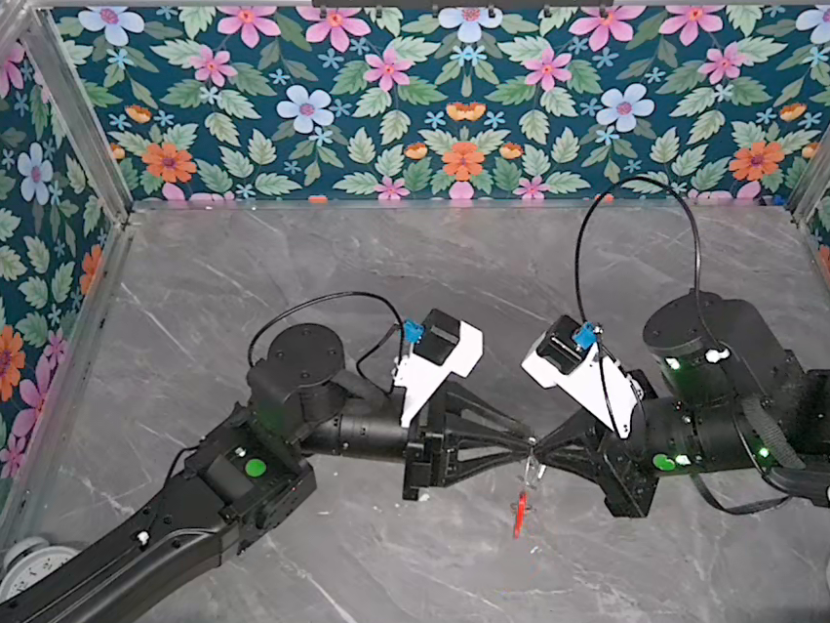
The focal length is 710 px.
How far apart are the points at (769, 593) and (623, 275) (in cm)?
48.4
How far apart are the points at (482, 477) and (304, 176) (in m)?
0.758
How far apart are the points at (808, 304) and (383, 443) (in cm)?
81.6
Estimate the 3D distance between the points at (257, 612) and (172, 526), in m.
0.394
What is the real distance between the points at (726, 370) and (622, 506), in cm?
13.9
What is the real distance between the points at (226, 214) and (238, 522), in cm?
78.7
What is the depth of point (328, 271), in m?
1.147
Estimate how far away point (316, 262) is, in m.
1.154
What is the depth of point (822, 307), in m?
1.100
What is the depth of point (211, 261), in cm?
116.3
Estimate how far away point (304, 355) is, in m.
0.533
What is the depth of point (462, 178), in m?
1.238
